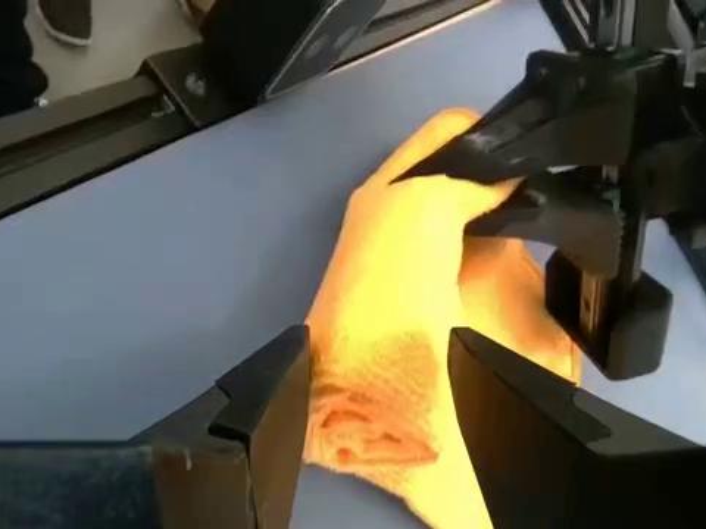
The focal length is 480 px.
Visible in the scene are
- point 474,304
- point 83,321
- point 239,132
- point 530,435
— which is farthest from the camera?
point 474,304

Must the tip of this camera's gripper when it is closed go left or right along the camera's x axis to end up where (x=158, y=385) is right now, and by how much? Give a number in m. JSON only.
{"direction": "left", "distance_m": 0.050}

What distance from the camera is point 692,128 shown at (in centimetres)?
17.9

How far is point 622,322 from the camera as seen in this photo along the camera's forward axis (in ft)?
0.696

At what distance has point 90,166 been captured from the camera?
0.373 ft

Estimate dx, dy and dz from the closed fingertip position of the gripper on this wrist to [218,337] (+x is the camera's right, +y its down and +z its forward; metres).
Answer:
(-0.040, 0.000, 0.013)

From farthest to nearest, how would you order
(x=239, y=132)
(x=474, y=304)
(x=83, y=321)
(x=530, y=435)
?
(x=474, y=304) → (x=239, y=132) → (x=83, y=321) → (x=530, y=435)

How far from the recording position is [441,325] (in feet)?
0.443

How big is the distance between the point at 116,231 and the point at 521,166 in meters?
0.140

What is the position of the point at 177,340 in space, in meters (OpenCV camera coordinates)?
(-0.043, 0.018, 0.114)

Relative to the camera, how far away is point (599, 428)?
0.064m

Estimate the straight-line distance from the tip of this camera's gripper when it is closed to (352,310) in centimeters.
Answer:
2.0

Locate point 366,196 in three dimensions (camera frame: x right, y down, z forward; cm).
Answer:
(0.5, -2.4, 17.2)

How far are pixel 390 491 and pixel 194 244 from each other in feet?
0.300

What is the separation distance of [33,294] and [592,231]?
0.619ft

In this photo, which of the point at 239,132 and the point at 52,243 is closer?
the point at 52,243

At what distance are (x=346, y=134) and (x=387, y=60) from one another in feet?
0.252

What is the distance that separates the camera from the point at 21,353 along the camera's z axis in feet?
0.295

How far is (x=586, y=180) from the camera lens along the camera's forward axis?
0.195 metres

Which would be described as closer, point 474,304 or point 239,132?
point 239,132

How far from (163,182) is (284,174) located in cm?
4.6

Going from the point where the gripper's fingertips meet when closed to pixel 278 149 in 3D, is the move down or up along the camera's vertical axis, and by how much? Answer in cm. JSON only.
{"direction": "up", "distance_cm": 5.9}

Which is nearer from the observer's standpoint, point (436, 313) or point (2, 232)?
point (2, 232)

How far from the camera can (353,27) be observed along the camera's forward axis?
0.161 metres

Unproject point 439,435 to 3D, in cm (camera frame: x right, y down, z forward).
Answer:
(2.1, 4.2, 11.9)

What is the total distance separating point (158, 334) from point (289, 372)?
47 millimetres

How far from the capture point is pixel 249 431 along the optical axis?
60 millimetres
